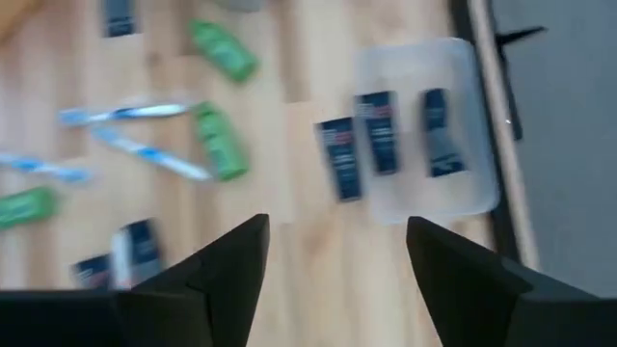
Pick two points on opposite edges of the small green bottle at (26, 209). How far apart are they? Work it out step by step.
True size ≈ 3.6 cm
Edges: (22, 192), (30, 221)
Apparent size = sqrt((30 - 22)^2 + (221 - 192)^2) = 30 px
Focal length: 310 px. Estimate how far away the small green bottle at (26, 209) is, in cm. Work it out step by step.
Depth = focal length * true size / apparent size = 310 * 3.6 / 30 = 37.2 cm
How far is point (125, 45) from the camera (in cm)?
41.6
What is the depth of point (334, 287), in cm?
36.9
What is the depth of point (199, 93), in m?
0.40
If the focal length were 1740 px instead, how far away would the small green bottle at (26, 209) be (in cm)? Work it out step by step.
Depth = focal length * true size / apparent size = 1740 * 3.6 / 30 = 208.8 cm
